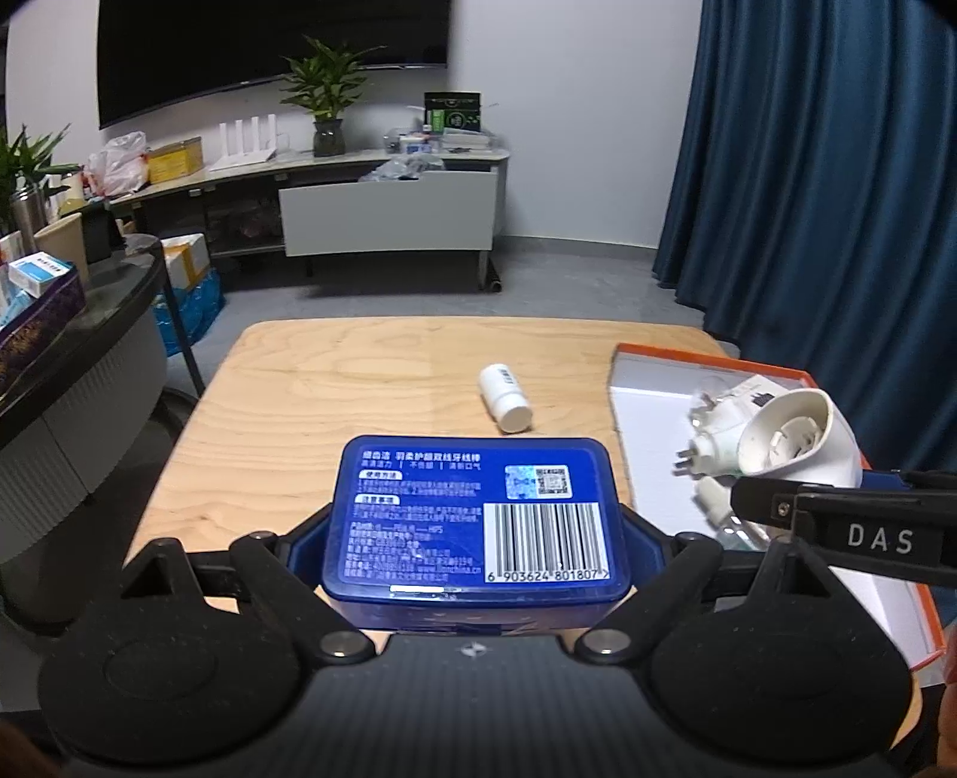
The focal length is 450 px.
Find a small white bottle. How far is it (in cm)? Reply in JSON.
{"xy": [506, 403], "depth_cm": 32.7}
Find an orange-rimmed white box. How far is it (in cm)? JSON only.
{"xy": [652, 385], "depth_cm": 38.5}
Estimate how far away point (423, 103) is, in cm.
125.0
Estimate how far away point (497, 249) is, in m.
1.65
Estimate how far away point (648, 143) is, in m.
1.36
